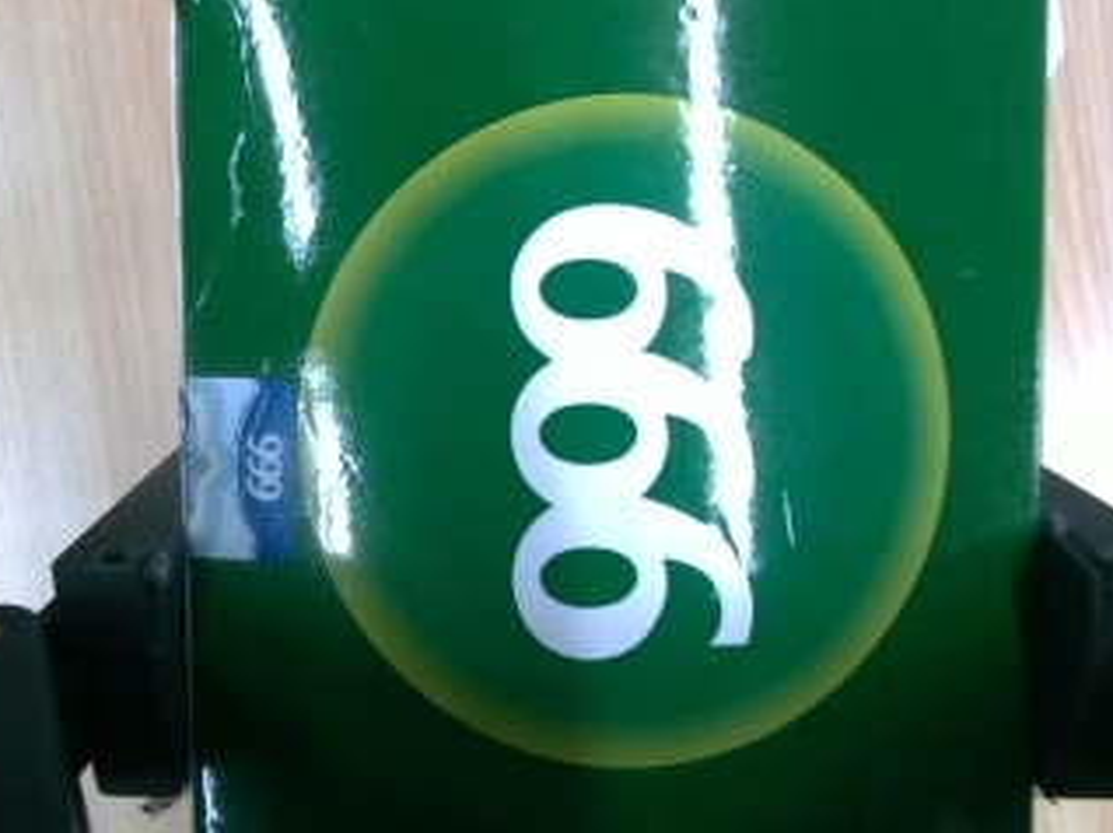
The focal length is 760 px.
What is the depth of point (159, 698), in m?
0.062
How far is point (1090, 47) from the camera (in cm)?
31.9
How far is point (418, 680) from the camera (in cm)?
5.7
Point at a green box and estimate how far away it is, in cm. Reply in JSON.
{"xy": [610, 236], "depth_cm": 5.5}
